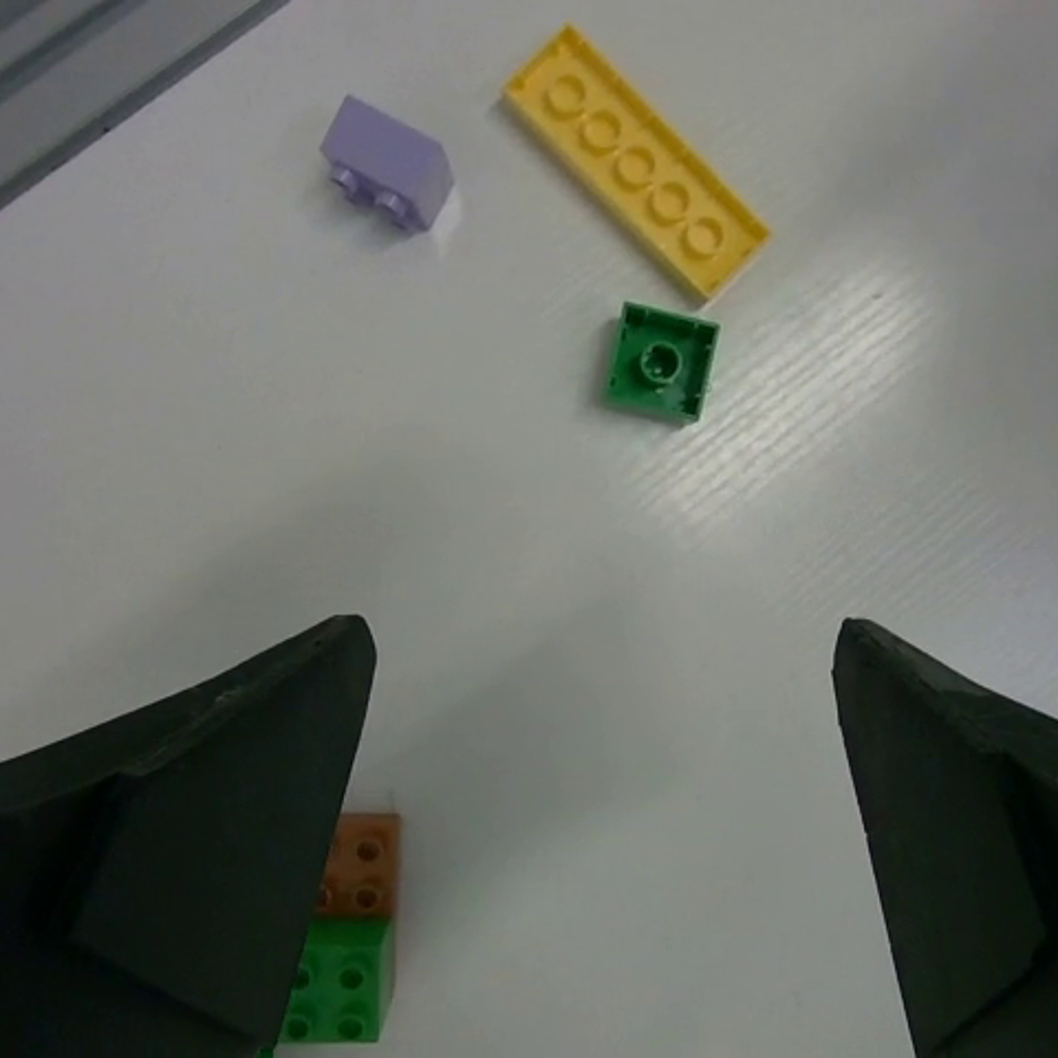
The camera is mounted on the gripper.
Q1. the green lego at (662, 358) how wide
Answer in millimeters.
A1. 32 mm

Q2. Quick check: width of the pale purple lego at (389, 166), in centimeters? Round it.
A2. 4 cm

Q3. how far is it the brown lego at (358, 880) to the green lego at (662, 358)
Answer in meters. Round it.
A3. 0.20 m

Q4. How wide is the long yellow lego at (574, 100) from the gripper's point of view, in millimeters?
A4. 33 mm

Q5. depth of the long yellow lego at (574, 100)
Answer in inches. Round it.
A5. 11 in

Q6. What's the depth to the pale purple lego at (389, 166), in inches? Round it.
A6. 10 in

